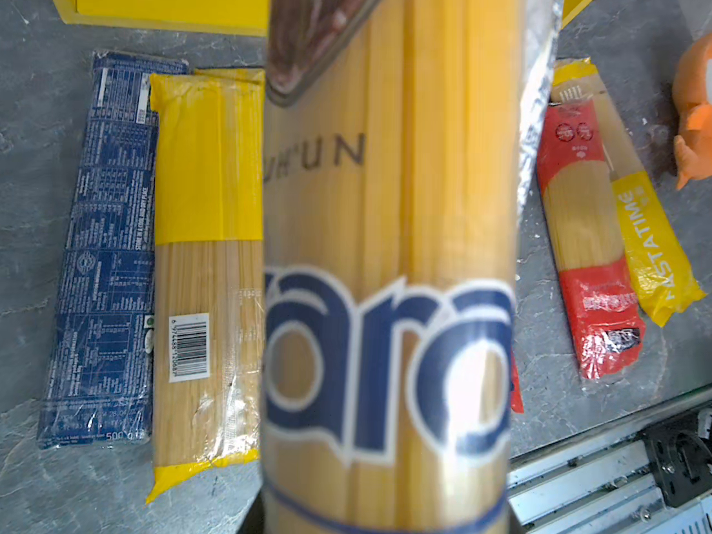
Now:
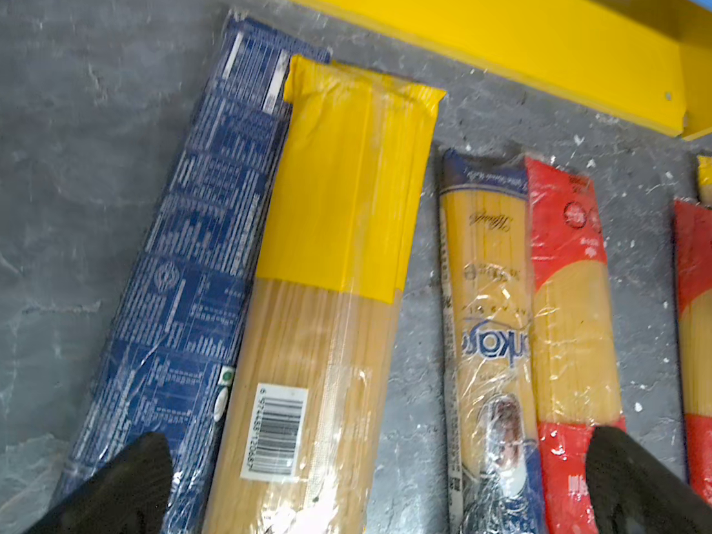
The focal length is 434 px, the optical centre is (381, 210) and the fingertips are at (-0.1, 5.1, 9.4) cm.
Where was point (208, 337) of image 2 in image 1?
[128, 297]
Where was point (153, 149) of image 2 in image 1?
[60, 175]
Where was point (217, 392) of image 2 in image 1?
[144, 333]
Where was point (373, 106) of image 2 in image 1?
[223, 96]
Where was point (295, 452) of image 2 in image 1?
[207, 357]
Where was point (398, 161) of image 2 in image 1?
[253, 133]
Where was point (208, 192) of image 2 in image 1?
[104, 194]
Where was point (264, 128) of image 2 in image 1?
[141, 136]
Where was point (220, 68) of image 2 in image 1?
[94, 99]
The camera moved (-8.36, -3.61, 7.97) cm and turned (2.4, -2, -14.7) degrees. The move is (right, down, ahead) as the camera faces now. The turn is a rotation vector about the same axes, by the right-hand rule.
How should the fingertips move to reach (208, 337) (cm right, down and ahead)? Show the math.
Match in image 1: (128, 297)
Lens distortion: small
Without the rotation = (128, 297) rotated by (-2.4, 2, 14.7) degrees = (131, 249)
Disparity in y = 249 - 337 = -88 px
Pixels from centre = 249 - 210 = 39 px
Depth = (focal length * move down - pixels from centre * move ahead) / disparity = (434 * (-3.61) - 39 * 7.97) / (-88) = (-1566.74 - 310.83) / (-88) = -1877.57 / (-88) = 21.3 cm
Right of the camera ≈ -8.6 cm
Down from the camera ≈ 5.8 cm
From the fingertips = (right, down, depth) - fingertips = (-8.6, 5.8, 21.3) - (-0.1, 5.1, 9.4) = (-8.5, 0.7, 11.9) cm
Would closing now pinch that exact spot? no
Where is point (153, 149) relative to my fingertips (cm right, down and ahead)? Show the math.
Match in image 1: (60, 175)
Lens distortion: small
Without the rotation = (60, 175) rotated by (-2.4, 2, 14.7) degrees = (101, 118)
Disparity in x = 101 - 153 = -52 px
Pixels from centre = 101 - 381 = -280 px
Depth = (focal length * move right - pixels from centre * move ahead) / disparity = (434 * (-8.36) - (-280) * 7.97) / (-52) = (-3628.24 - (-2231.6)) / (-52) = -1396.64 / (-52) = 26.9 cm
Right of the camera ≈ -14.1 cm
Down from the camera ≈ -3.5 cm
From the fingertips = (right, down, depth) - fingertips = (-14.1, -3.5, 26.9) - (-0.1, 5.1, 9.4) = (-14.0, -8.6, 17.5) cm
Would closing now pinch that exact spot? no
